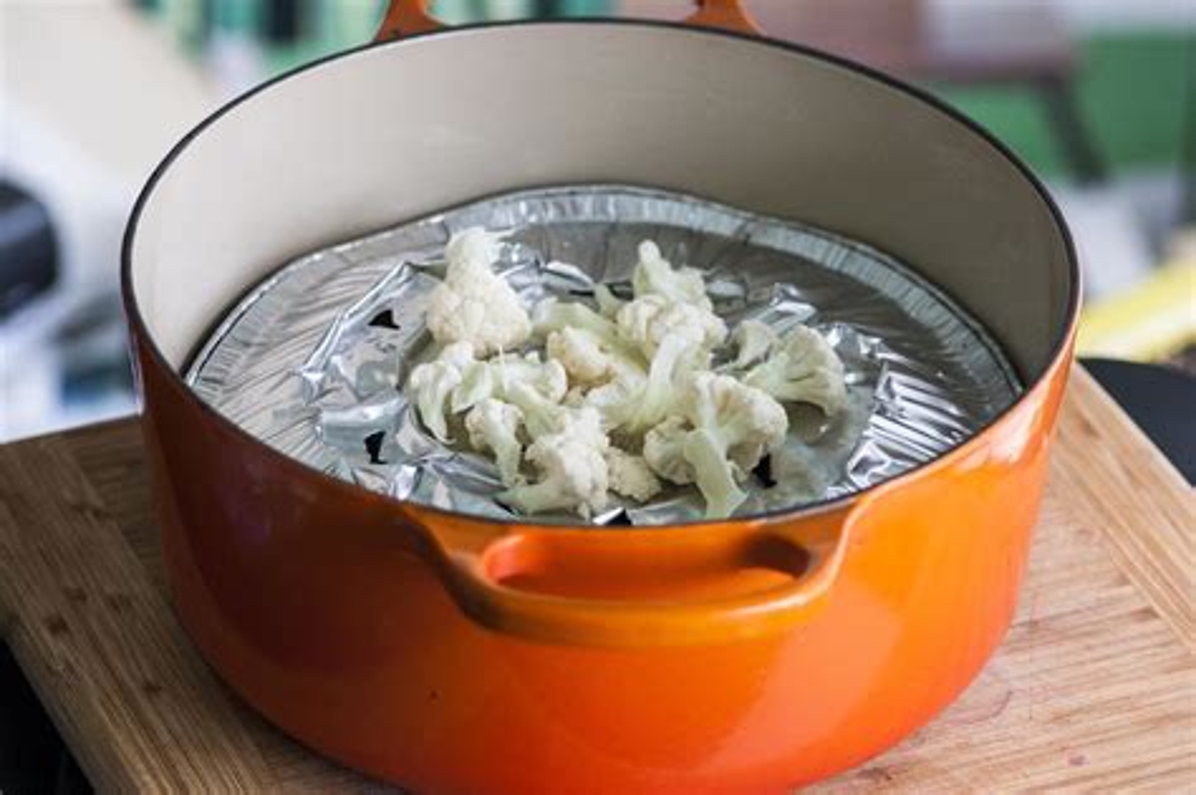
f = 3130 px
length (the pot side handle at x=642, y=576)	9.8 cm
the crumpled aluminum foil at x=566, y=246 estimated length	24.6 cm
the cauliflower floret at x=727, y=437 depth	87.9 cm
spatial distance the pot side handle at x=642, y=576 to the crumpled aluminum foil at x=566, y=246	25.7 cm
